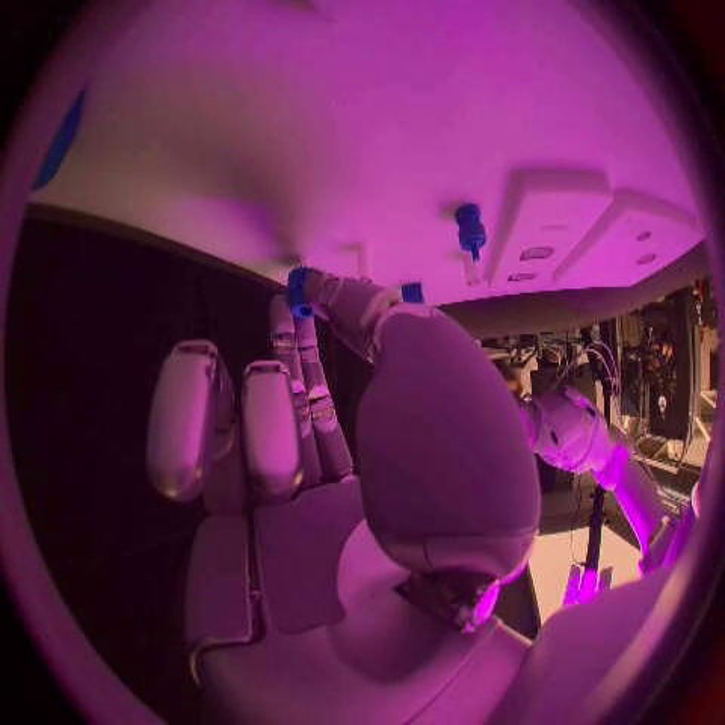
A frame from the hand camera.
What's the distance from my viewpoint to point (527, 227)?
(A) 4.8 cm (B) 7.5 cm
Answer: (B)
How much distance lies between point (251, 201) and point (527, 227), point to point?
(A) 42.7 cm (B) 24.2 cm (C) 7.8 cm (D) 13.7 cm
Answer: (D)
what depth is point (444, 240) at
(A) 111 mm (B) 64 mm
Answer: (A)
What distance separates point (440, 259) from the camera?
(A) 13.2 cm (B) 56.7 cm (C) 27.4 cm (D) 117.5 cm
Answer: (A)
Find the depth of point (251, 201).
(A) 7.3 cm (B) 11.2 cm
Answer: (A)
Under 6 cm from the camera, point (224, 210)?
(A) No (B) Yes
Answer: (A)
